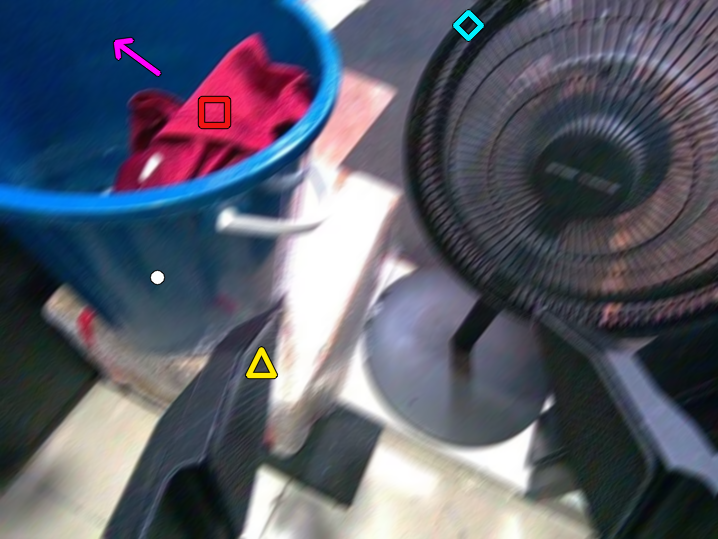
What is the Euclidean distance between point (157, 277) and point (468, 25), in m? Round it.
The segment joining point (157, 277) and point (468, 25) has a length of 0.33 m.
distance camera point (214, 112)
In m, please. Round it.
In this image, the depth of point (214, 112) is roughly 0.38 m.
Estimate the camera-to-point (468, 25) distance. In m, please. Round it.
Measured from the camera, point (468, 25) is 0.38 m away.
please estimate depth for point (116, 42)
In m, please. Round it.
Seen from the camera, point (116, 42) lies at a depth of 0.46 m.
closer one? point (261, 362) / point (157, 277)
Of point (261, 362) and point (157, 277), the camera is closer to point (261, 362).
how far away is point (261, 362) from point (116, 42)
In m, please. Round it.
The distance separating point (116, 42) and point (261, 362) is roughly 0.49 m.
